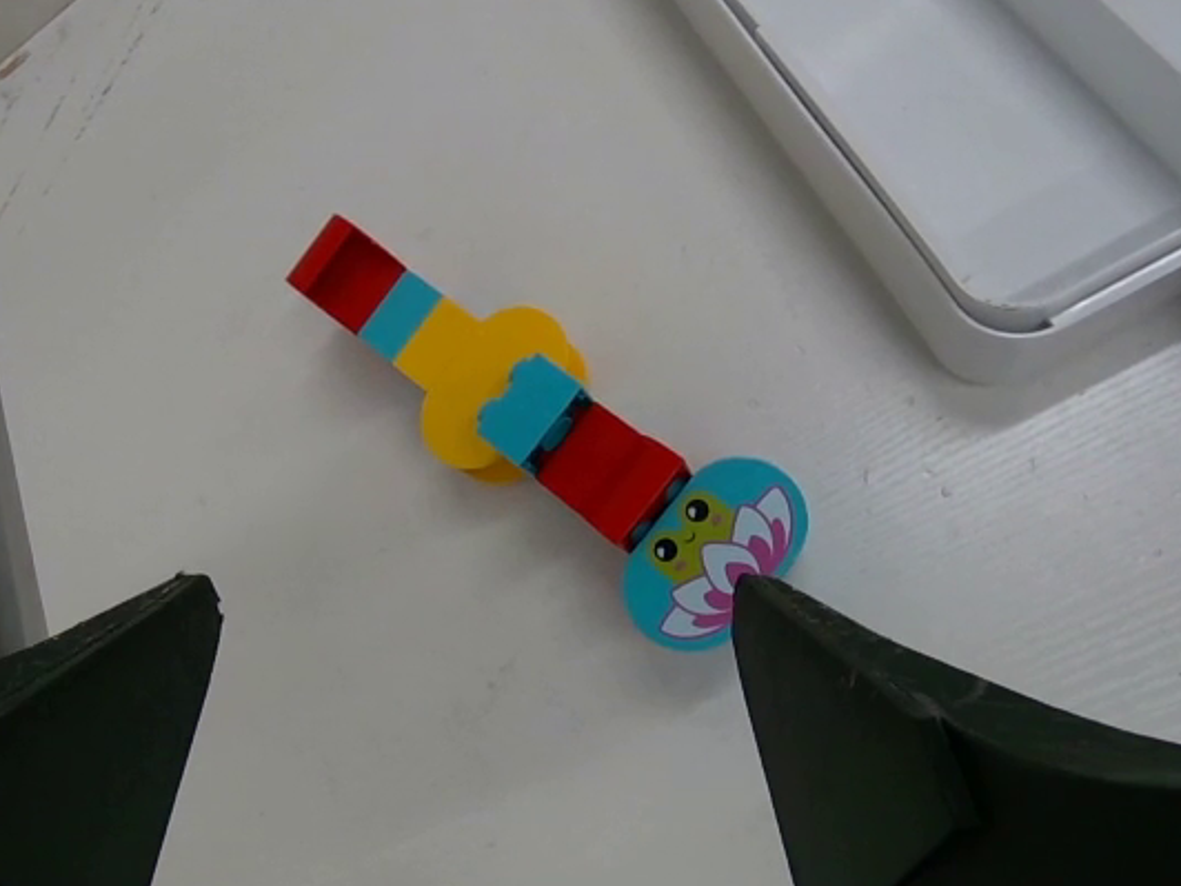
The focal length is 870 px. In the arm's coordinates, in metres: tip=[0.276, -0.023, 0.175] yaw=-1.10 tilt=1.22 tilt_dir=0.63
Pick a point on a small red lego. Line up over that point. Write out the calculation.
Small red lego: at (611, 474)
Going straight down, the gripper lands at: (673, 678)
Error right in the picture ≈ -0.004 m
Error up in the picture ≈ 0.056 m
Picture right, in the arm's axes = (cos(yaw), sin(yaw)) = (cos(-1.10), sin(-1.10)) = (0.454, -0.891)
Picture up, in the arm's axes = (-sin(yaw), cos(yaw)) = (0.891, 0.454)
Move = error right · picture right + error up · picture up = -0.004 · (0.454, -0.891) + 0.056 · (0.891, 0.454) = (0.048, 0.029) m
Goal = tip + move = (0.276, -0.023) + (0.048, 0.029) = (0.324, 0.006) m
Distance to move = √(0.048² + 0.029²) = 0.056 m
Already lined up (within 0.02 m)? 0.056 ≥ 0.02, so no
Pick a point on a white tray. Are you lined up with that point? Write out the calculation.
White tray: at (1020, 218)
Going straight down, the gripper lands at: (673, 678)
Error right in the picture ≈ 0.124 m
Error up in the picture ≈ 0.139 m
Picture right, in the arm's axes = (cos(yaw), sin(yaw)) = (cos(-1.10), sin(-1.10)) = (0.454, -0.891)
Picture up, in the arm's axes = (-sin(yaw), cos(yaw)) = (0.891, 0.454)
Move = error right · picture right + error up · picture up = 0.124 · (0.454, -0.891) + 0.139 · (0.891, 0.454) = (0.180, -0.047) m
Goal = tip + move = (0.276, -0.023) + (0.180, -0.047) = (0.456, -0.070) m
Distance to move = √(0.180² + (-0.047)²) = 0.186 m
Lined up (within 0.02 m)? 0.186 ≥ 0.02, so no
